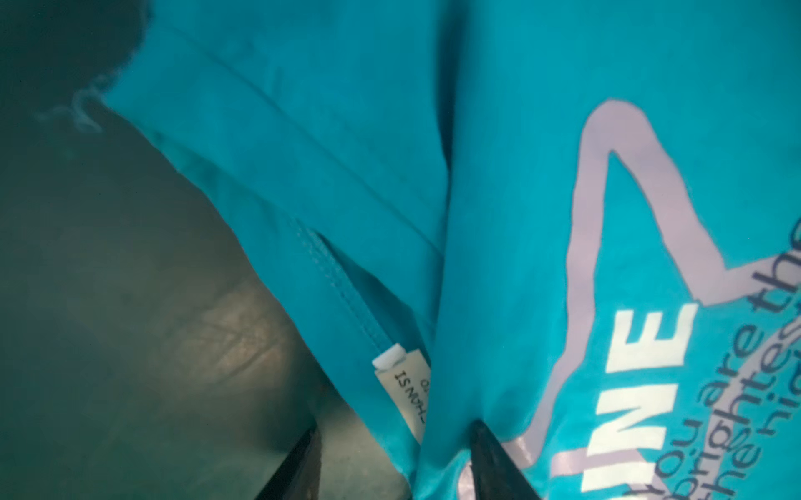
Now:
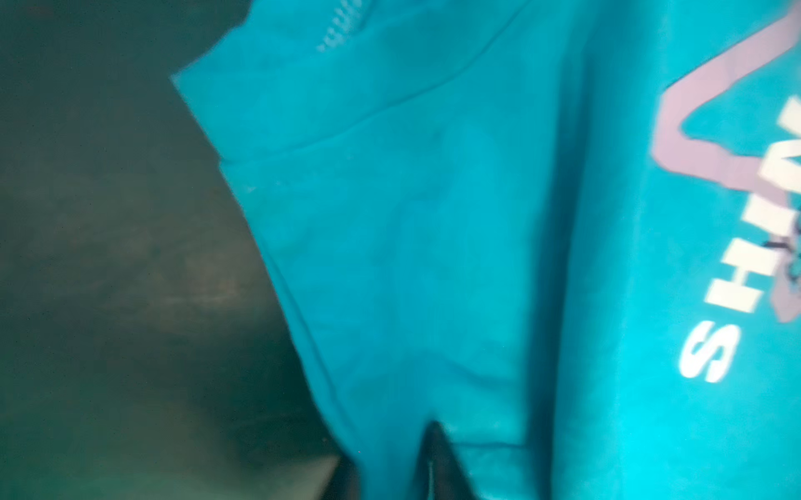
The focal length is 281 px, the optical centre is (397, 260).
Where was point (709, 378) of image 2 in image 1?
out of view
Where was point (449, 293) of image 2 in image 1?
out of view
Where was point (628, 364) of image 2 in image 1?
out of view
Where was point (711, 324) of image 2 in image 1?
out of view
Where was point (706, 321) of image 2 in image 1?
out of view
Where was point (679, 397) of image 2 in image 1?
out of view
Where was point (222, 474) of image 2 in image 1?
out of view
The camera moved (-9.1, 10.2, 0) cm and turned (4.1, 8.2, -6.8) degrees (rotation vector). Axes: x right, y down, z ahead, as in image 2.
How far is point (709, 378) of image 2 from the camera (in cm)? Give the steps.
Same point in image 1: out of view, so can't triangulate
Depth ≈ 11.9 cm
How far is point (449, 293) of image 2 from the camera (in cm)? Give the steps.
Same point in image 1: out of view, so can't triangulate
Depth ≈ 9.0 cm
